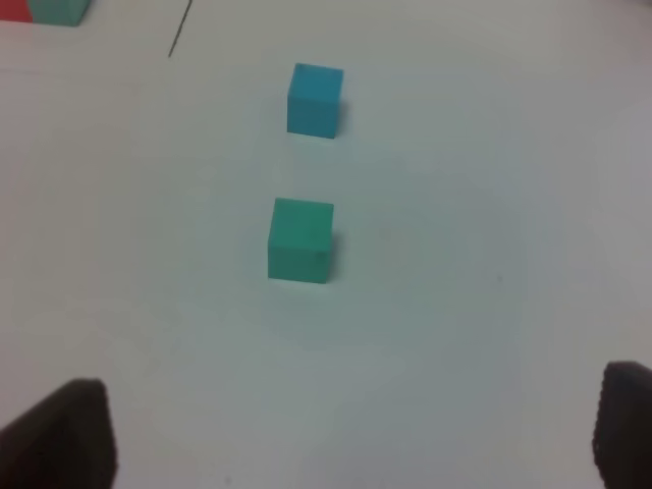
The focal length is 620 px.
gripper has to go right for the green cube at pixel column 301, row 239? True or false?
False
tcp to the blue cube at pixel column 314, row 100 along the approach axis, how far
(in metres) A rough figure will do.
0.39 metres
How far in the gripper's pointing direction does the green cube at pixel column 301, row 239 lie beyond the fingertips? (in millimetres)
269 millimetres
